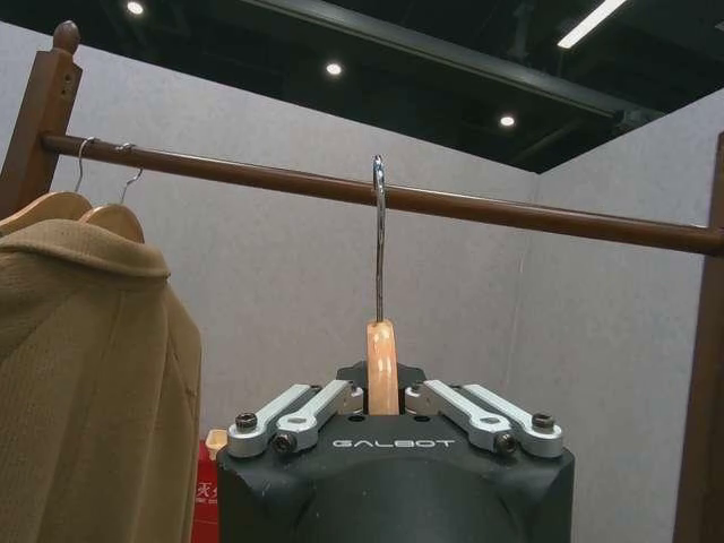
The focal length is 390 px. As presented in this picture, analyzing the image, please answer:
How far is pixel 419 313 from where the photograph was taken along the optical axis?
38.57 inches

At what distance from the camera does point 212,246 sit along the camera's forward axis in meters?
0.88

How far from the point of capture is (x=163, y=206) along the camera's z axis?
0.86 m

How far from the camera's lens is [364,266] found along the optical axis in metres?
0.94
